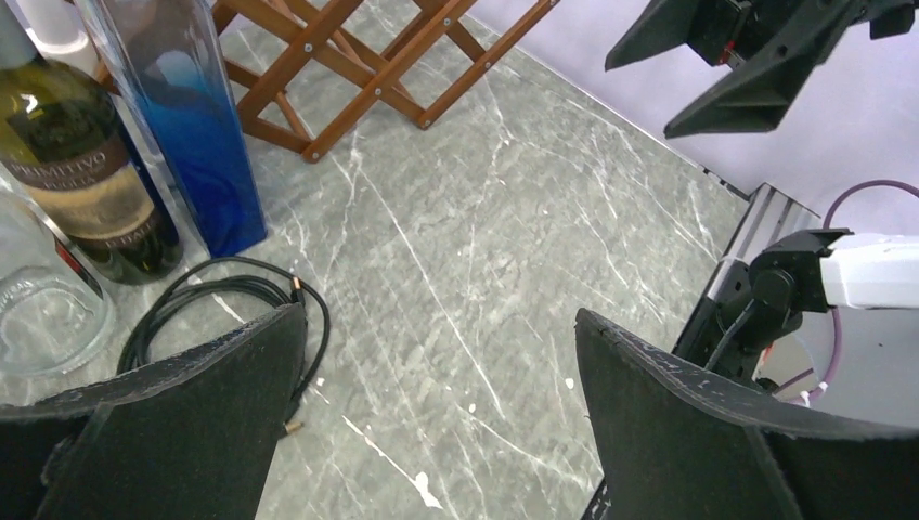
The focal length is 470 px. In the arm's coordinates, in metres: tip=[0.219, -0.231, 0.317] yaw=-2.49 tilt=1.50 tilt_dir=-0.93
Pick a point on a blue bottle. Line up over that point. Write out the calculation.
Blue bottle: pixel (154, 35)
Spot straight below the gripper: (378, 483)
Error right in the image ~ -0.173 m
Error up in the image ~ 0.200 m
Image right, in the arm's axes = (cos(yaw), sin(yaw)) = (cos(-2.49), sin(-2.49)) = (-0.795, -0.606)
Image up, in the arm's axes = (-sin(yaw), cos(yaw)) = (0.606, -0.795)
Move = error right * image right + error up * image up = -0.173 * (-0.795, -0.606) + 0.200 * (0.606, -0.795) = (0.259, -0.054) m
New position = tip + move = (0.219, -0.231) + (0.259, -0.054) = (0.478, -0.285) m
Distance to move = sqrt(0.259**2 + (-0.054)**2) = 0.265 m
Lined up already (within 0.02 m)? 0.265 >= 0.02, so no
